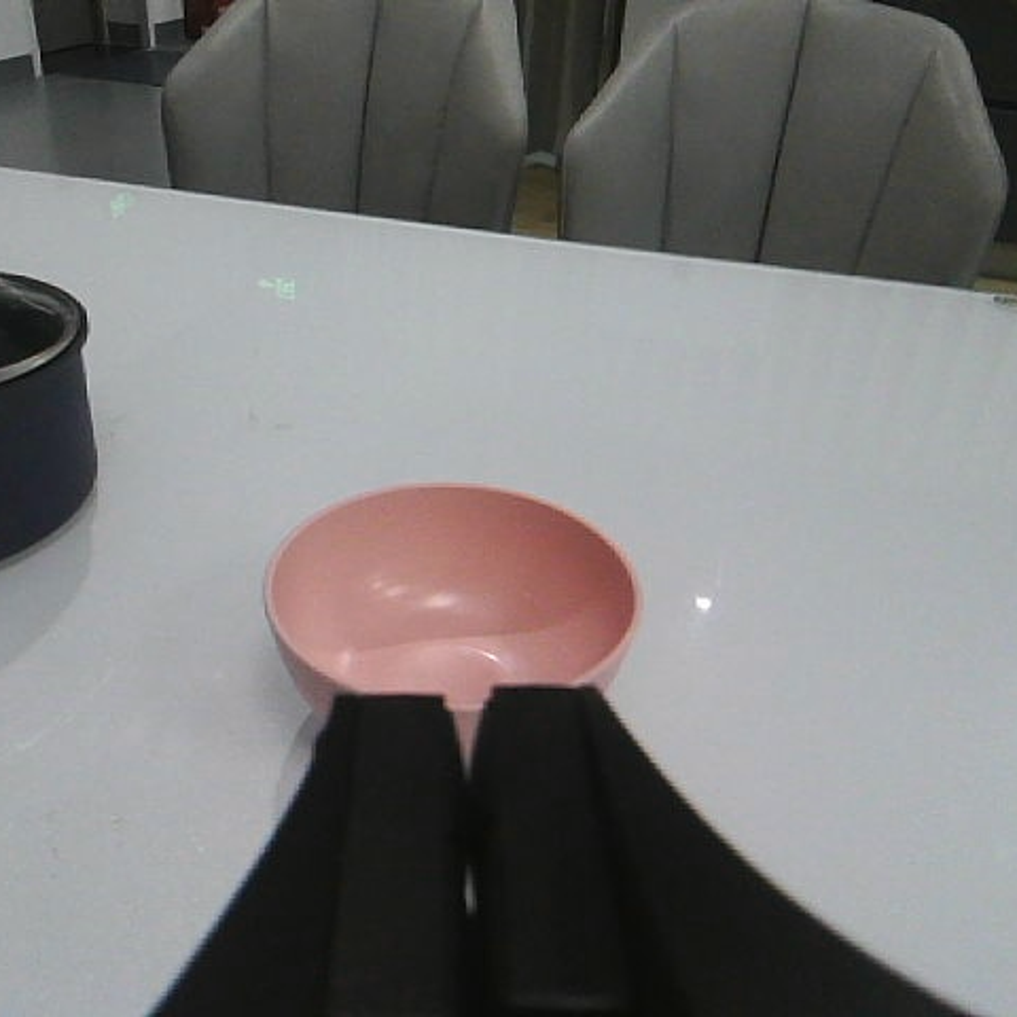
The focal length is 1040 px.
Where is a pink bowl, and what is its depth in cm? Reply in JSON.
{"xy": [452, 583], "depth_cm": 44.3}
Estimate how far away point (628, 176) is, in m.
1.224
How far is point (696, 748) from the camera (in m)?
0.394
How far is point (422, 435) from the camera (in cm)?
59.7
